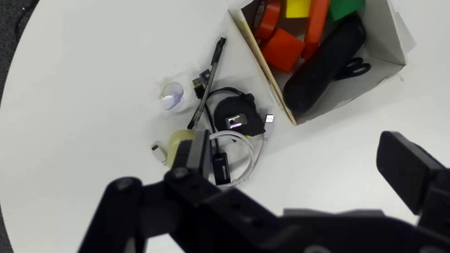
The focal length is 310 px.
(1) Which half of the picture would contain the part of the open white box located at (387,31), left or right, after a flip that keeps the top and bottom edges where they are?
Solution: Left
(2) Would taping a card over the left half of the image leave the long black case located at (326,65) mostly uncovered?
Solution: Yes
(3) If the robot kept only the left half of the image, would the part of the open white box located at (387,31) still be visible?
Solution: No
